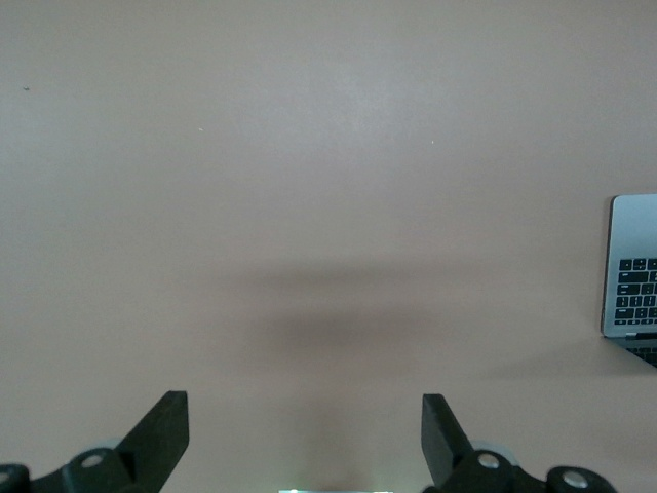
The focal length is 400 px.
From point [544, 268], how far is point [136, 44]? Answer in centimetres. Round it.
66 centimetres

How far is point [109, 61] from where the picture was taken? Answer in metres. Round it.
0.55 metres

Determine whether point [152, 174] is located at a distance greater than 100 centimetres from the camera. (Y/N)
N

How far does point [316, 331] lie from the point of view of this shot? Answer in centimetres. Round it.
61 centimetres

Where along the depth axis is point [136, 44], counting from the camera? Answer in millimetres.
548 millimetres

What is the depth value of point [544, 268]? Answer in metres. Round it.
0.58 metres

